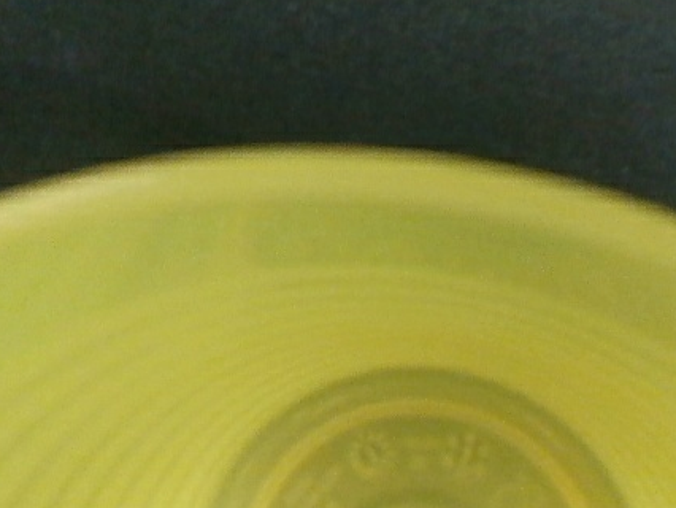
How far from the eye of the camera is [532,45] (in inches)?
5.79

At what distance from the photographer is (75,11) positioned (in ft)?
0.498

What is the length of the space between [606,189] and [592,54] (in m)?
0.021

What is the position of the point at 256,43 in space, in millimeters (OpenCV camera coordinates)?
(-13, -32, 150)

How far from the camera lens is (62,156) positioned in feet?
0.499

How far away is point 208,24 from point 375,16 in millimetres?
26

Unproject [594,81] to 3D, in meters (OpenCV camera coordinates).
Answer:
(0.039, -0.026, 0.146)

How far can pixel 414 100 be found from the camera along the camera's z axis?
14.8 cm

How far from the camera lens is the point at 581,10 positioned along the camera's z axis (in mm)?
147

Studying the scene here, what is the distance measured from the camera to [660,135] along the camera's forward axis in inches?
5.74

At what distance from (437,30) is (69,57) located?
57 mm

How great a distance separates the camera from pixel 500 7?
147mm

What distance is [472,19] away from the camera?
14.8 cm

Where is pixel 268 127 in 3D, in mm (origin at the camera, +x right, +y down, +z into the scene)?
(-11, -20, 150)

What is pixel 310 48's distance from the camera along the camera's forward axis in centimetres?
14.9

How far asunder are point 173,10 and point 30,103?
0.026 m

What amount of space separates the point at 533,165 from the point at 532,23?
0.022 meters
